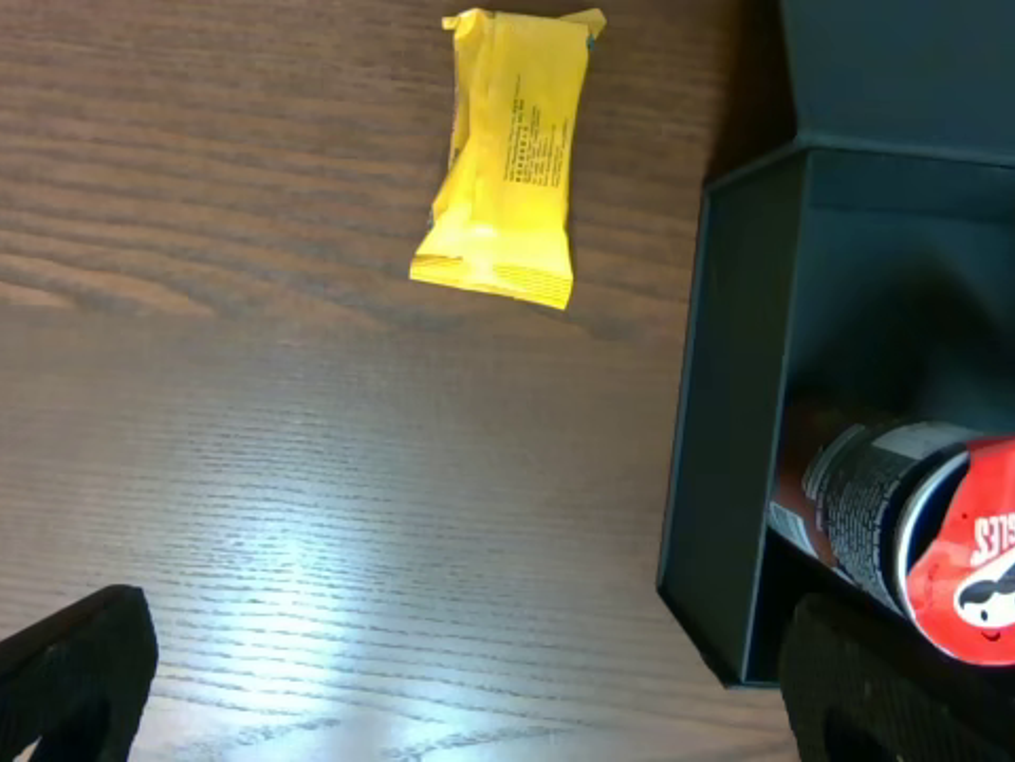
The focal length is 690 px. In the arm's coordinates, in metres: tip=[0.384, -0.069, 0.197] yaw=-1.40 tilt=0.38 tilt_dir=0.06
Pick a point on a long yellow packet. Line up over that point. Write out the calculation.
Long yellow packet: pixel (493, 246)
Where the gripper would land: (439, 421)
Gap right in the image ~ 0.021 m
Gap up in the image ~ 0.073 m
Image right, in the arm's axes = (cos(yaw), sin(yaw)) = (cos(-1.40), sin(-1.40)) = (0.170, -0.985)
Image up, in the arm's axes = (-sin(yaw), cos(yaw)) = (0.985, 0.170)
Move = gap right * image right + gap up * image up = 0.021 * (0.170, -0.985) + 0.073 * (0.985, 0.170) = (0.075, -0.008) m
New position = tip + move = (0.384, -0.069) + (0.075, -0.008) = (0.459, -0.077) m
Length of the move = sqrt(0.075**2 + (-0.008)**2) = 0.075 m
Lined up before moving (within 0.02 m)? 0.075 >= 0.02, so no
